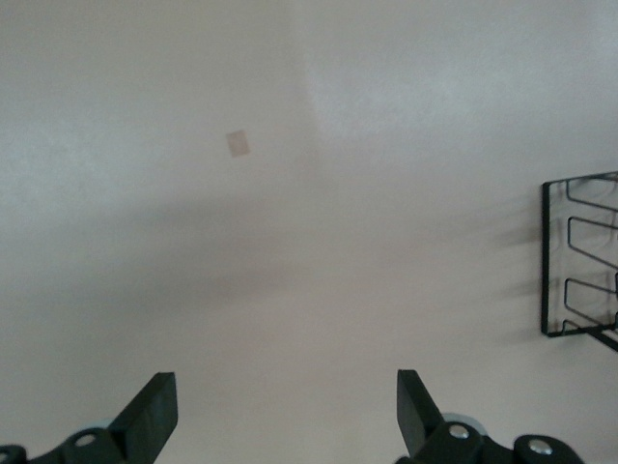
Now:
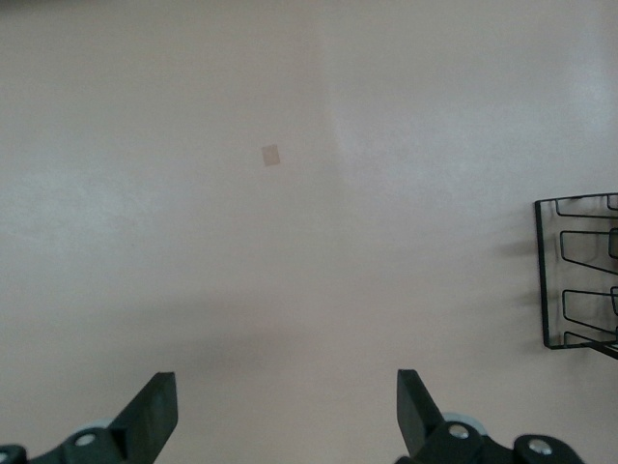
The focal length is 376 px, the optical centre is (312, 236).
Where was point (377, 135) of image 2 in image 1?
[364, 113]
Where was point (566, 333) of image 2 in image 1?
[565, 322]
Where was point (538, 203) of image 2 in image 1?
[546, 185]
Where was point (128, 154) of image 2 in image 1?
[65, 149]
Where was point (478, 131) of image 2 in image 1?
[483, 103]
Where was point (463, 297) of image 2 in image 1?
[459, 290]
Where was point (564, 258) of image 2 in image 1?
[570, 245]
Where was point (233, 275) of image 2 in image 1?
[207, 281]
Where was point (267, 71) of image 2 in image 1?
[225, 34]
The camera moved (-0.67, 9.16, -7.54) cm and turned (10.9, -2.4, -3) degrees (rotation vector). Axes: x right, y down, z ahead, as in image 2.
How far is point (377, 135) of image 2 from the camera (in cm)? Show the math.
Same point in image 1: (364, 113)
Lens distortion: small
With the camera's turn undone = (364, 113) rotated by (-10.9, 2.4, 3) degrees = (382, 191)
Parallax in y = 191 - 135 = 56 px
Pixels from centre = 191 - 236 = -45 px
Depth = (focal length * move down - pixels from centre * move ahead) / parallax = (376 * 9.16 - (-45) * (-7.54)) / 56 = (3444.16 - 339.3) / 56 = 3104.86 / 56 = 55.4 cm
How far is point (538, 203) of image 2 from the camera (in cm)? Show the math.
Same point in image 1: (546, 185)
Lens distortion: small
With the camera's turn undone = (546, 185) rotated by (-10.9, 2.4, 3) degrees = (568, 269)
Parallax in y = 269 - 203 = 66 px
Pixels from centre = 269 - 236 = 33 px
Depth = (focal length * move down - pixels from centre * move ahead) / parallax = (376 * 9.16 - 33 * (-7.54)) / 66 = (3444.16 - (-248.82)) / 66 = 3692.98 / 66 = 56.0 cm
